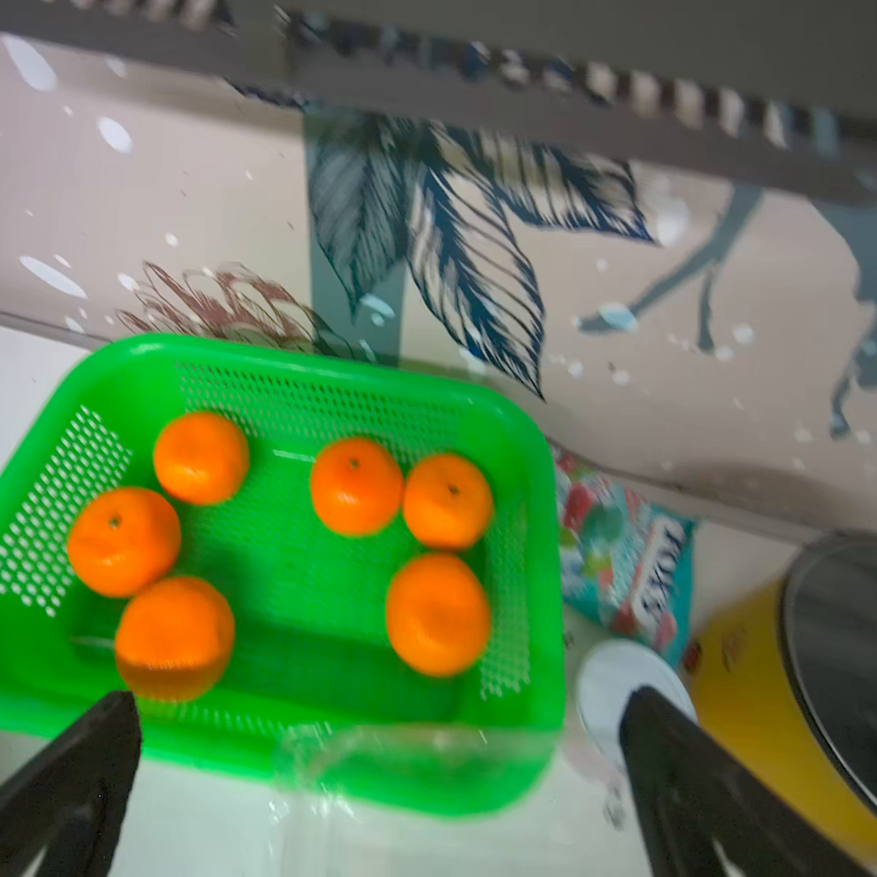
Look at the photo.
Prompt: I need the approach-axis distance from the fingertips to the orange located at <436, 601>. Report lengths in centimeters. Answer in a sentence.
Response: The approach-axis offset between the TCP and the orange located at <436, 601> is 19.2cm.

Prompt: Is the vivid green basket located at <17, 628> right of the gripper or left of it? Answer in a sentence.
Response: From the hand's current position, the vivid green basket located at <17, 628> is to the left.

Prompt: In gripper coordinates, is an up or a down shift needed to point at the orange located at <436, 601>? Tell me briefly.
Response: You'd move down.

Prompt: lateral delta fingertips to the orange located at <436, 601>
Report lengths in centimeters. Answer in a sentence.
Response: The left-right offset of the orange located at <436, 601> with respect to the end effector is 3.6cm to the right.

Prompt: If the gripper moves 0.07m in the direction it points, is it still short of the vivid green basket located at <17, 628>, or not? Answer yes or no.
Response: yes

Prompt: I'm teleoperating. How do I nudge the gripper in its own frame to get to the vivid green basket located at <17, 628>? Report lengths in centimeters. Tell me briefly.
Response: You'd move 24.3cm to the left, 16.5cm down and 17.2cm forward.

